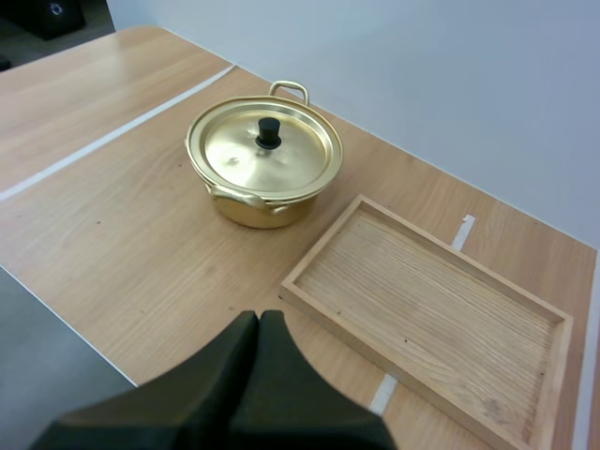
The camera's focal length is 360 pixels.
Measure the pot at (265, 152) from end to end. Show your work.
True size ≈ 16.7 cm
Endpoints: (236, 98), (302, 217)
Size in pixels = √((302 − 236)² + (217 − 98)²) = 136 px
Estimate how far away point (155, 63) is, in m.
0.598
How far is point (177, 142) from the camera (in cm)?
49.1
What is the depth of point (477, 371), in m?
0.339
